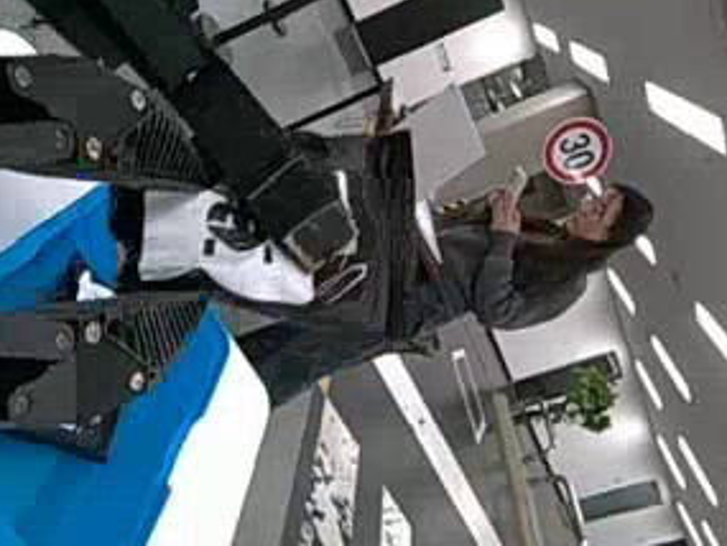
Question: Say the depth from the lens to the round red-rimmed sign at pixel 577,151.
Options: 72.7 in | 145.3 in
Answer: 145.3 in

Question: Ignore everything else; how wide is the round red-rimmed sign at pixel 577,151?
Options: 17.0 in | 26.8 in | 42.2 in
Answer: 17.0 in

